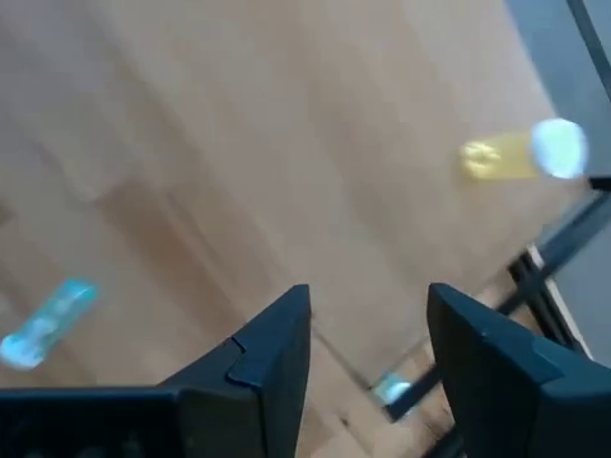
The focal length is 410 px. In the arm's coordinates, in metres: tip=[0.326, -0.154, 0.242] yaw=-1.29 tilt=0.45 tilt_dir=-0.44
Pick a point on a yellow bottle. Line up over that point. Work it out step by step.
Yellow bottle: at (545, 150)
Where the gripper would land: (295, 259)
Gap right in the picture ≈ 0.101 m
Gap up in the picture ≈ 0.052 m
Picture right, in the arm's axes = (cos(yaw), sin(yaw)) = (cos(-1.29), sin(-1.29)) = (0.277, -0.961)
Picture up, in the arm's axes = (-sin(yaw), cos(yaw)) = (0.961, 0.277)
Move = gap right × picture right + gap up × picture up = 0.101 × (0.277, -0.961) + 0.052 × (0.961, 0.277) = (0.078, -0.083) m
New position = tip + move = (0.326, -0.154) + (0.078, -0.083) = (0.404, -0.237) m
Distance to move = √(0.078² + (-0.083)²) = 0.114 m
Lined up before moving (within 0.02 m)? 0.114 ≥ 0.02, so no
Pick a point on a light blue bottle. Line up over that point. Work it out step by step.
Light blue bottle: at (24, 347)
Where the gripper would land: (295, 259)
Gap right in the picture ≈ -0.167 m
Gap up in the picture ≈ -0.070 m
Picture right, in the arm's axes = (cos(yaw), sin(yaw)) = (cos(-1.29), sin(-1.29)) = (0.277, -0.961)
Picture up, in the arm's axes = (-sin(yaw), cos(yaw)) = (0.961, 0.277)
Move = gap right × picture right + gap up × picture up = -0.167 × (0.277, -0.961) + (-0.070) × (0.961, 0.277) = (-0.114, 0.141) m
New position = tip + move = (0.326, -0.154) + (-0.114, 0.141) = (0.212, -0.013) m
Distance to move = √((-0.114)² + 0.141²) = 0.181 m
Lined up before moving (within 0.02 m)? 0.181 ≥ 0.02, so no
